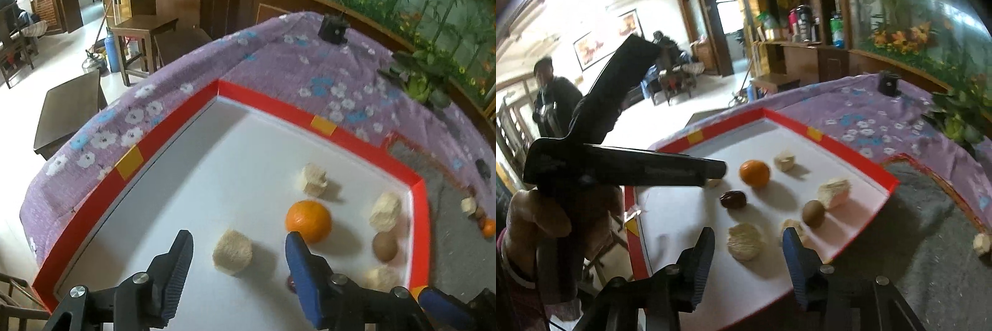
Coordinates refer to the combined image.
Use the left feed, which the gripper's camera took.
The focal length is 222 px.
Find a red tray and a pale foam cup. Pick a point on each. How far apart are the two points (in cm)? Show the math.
Red tray: pixel (155, 150), depth ≈ 18.0 cm
Pale foam cup: pixel (232, 251), depth ≈ 13.4 cm
Gap in the image plane ≈ 9.8 cm
Depth gap = 18.0 − 13.4 = 4.6 cm
Total distance = √(gap in the image plane² + depth gap²) = √(9.8² + 4.6²) = 10.8 cm
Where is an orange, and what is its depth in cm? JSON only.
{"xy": [309, 221], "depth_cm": 13.8}
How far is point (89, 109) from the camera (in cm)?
58.4
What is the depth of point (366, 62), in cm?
39.5
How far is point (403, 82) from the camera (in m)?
0.344
